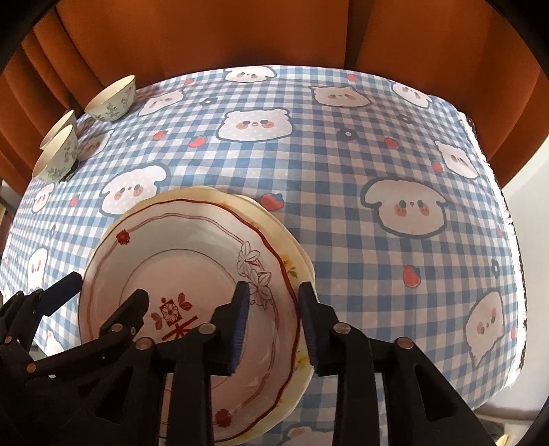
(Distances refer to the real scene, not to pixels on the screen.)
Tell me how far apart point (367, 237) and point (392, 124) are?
21.5cm

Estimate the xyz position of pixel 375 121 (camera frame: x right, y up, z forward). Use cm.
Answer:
(15.7, 17.4, 26.1)

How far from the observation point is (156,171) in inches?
9.12

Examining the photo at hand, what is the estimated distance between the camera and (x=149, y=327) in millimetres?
127

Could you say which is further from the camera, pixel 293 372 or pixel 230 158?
pixel 230 158

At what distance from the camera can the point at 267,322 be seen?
0.115 m

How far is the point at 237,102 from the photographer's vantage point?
286mm

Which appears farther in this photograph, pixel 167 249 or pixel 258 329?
pixel 167 249

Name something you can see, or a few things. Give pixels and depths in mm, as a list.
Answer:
- cream plate (299,274): 116 mm
- red-rimmed plate (192,295): 136 mm

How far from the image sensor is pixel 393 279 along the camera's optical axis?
17.0 centimetres

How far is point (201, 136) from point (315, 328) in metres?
0.272

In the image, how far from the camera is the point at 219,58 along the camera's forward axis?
321 millimetres

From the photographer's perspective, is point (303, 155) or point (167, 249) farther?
point (303, 155)

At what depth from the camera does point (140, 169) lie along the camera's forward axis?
0.236 metres

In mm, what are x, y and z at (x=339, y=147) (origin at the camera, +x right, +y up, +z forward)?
(82, 109, 236)

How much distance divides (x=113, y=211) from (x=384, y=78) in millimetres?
528

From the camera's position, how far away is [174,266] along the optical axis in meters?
0.143

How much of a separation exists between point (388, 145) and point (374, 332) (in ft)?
0.771
